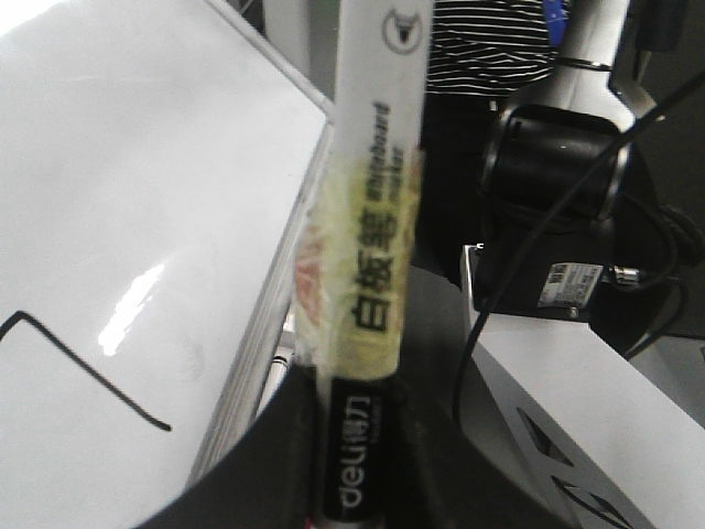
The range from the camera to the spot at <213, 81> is 38.3 centimeters.
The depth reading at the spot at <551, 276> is 41.9 centimeters.
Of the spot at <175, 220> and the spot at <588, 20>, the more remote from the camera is the spot at <588, 20>.
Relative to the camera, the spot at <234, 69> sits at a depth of 41.0 centimeters.
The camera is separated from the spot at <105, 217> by 26.1 centimeters.
